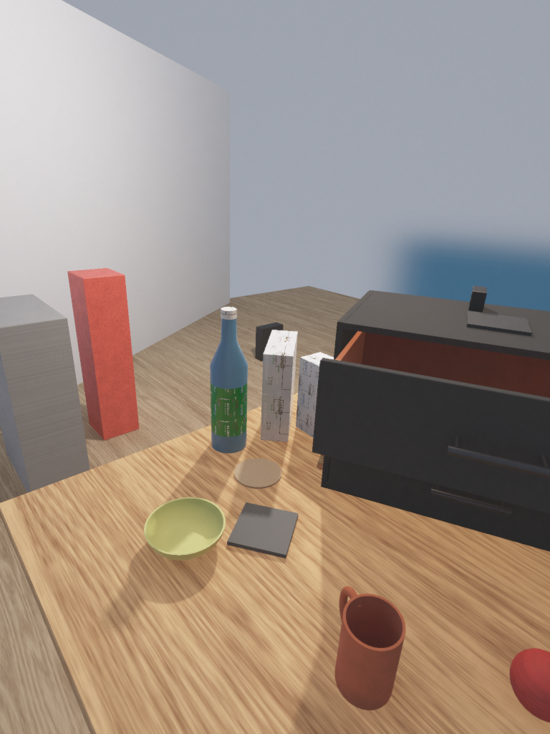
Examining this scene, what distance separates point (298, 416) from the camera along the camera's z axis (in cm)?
99.2

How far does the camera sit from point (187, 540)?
2.185 feet

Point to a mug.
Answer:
(362, 661)

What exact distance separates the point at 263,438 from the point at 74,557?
0.434m

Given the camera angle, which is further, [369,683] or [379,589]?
[379,589]

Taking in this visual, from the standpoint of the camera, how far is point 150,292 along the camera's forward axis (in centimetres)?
406.9

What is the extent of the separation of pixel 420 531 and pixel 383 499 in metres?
0.076

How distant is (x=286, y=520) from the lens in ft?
2.330

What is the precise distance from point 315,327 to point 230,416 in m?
4.187

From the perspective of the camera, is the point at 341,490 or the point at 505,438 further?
the point at 341,490

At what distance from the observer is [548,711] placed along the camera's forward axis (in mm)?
435

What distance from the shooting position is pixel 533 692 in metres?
0.443

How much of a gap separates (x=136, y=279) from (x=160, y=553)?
11.654ft

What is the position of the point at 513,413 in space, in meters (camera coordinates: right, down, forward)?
(0.273, 0.054, 0.489)

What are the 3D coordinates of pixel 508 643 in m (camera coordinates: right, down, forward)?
(0.293, 0.347, 0.537)

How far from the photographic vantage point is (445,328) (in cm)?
67.2

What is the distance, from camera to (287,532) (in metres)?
0.685

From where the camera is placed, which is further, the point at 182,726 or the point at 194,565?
the point at 194,565
